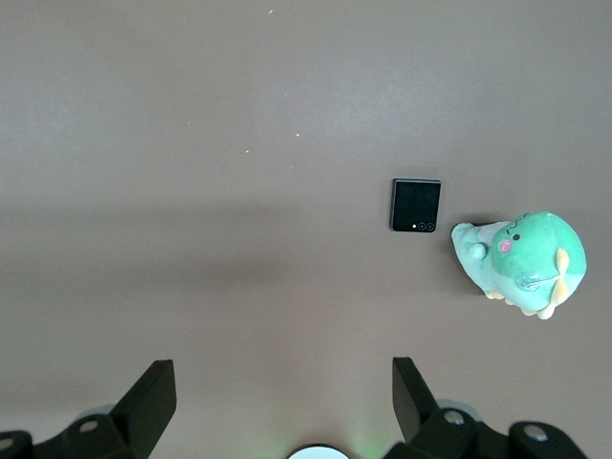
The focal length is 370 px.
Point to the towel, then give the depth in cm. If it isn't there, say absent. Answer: absent
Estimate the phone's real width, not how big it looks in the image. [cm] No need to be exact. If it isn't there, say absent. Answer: 8 cm
